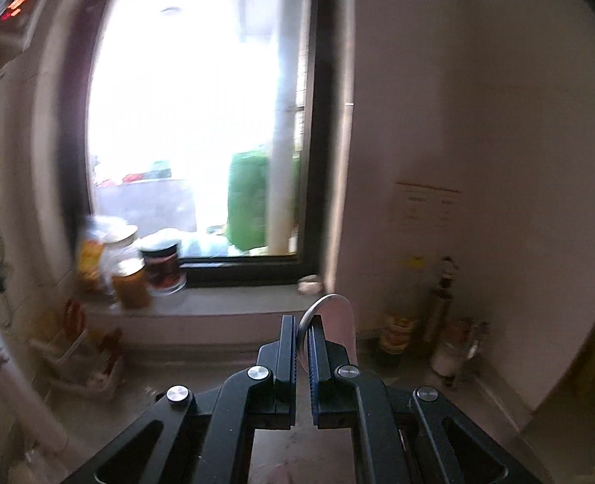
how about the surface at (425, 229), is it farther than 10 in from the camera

Yes

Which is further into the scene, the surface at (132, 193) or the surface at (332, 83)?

The surface at (132, 193)

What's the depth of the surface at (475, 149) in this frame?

16.7 in

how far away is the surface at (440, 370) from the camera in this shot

17.5 in

